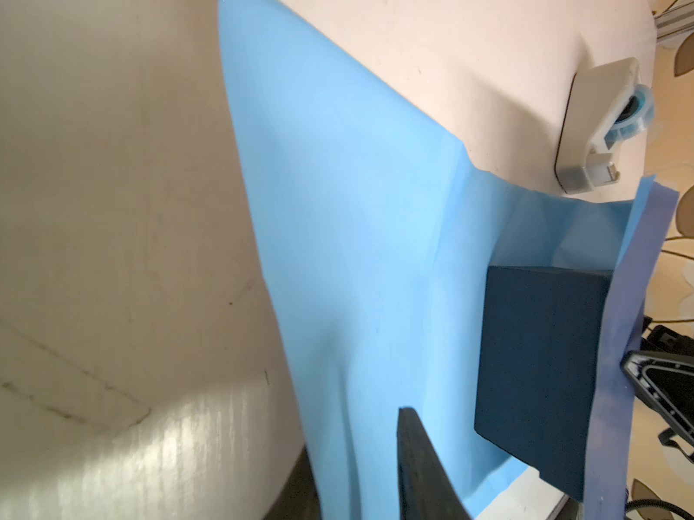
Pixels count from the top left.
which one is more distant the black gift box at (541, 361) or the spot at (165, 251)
the black gift box at (541, 361)

